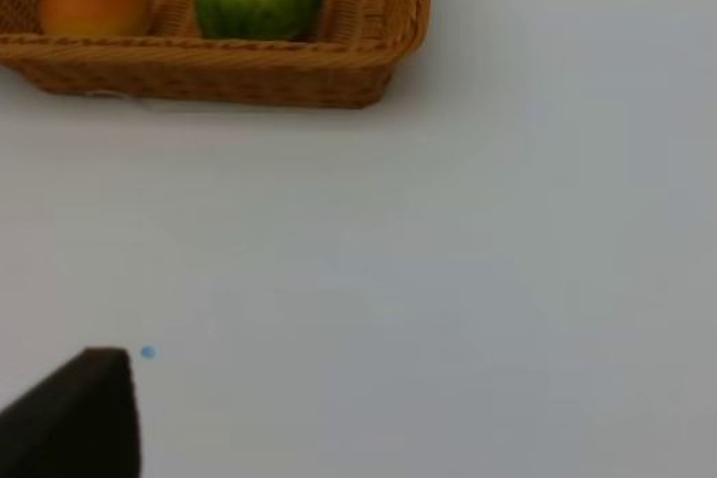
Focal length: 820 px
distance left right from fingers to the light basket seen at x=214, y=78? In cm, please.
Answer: left by 12.2 cm
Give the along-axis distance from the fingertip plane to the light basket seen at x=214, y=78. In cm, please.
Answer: 39.7 cm
